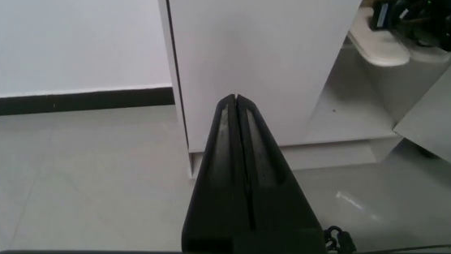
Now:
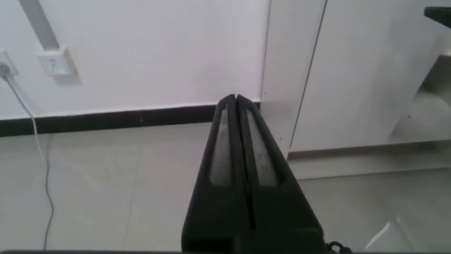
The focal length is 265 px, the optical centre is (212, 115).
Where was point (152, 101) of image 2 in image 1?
[56, 84]
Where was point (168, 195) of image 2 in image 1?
[65, 192]
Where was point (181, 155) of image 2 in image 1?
[89, 145]
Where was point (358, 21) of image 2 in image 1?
[211, 1]
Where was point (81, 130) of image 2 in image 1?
out of view
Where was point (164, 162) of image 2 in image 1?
[69, 153]
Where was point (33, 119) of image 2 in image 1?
out of view
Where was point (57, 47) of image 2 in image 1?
out of view
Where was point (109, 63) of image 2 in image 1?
out of view
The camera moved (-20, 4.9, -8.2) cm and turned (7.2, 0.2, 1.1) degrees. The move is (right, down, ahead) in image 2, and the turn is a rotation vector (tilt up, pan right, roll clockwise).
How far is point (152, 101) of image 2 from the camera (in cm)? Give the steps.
In image 1: (56, 84)
Lens distortion: small
Corrected for the turn = (56, 84) rotated by (-7.2, -0.2, -1.1) degrees = (55, 120)
Parallax in x = 55 - 152 = -97 px
Pixels from centre = 55 - 212 = -157 px
Depth = (focal length * move right - pixels from centre * move ahead) / parallax = (265 * (-20) - (-157) * (-8.2)) / (-97) = (-5300 - 1287.4) / (-97) = -6587.4 / (-97) = 67.9 cm
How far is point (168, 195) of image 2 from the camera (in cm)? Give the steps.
In image 1: (65, 192)
Lens distortion: small
Corrected for the turn = (65, 192) rotated by (-7.2, -0.2, -1.1) degrees = (59, 233)
Parallax in x = 59 - 168 = -109 px
Pixels from centre = 59 - 212 = -153 px
Depth = (focal length * move right - pixels from centre * move ahead) / parallax = (265 * (-20) - (-153) * (-8.2)) / (-109) = (-5300 - 1254.6) / (-109) = -6554.6 / (-109) = 60.1 cm
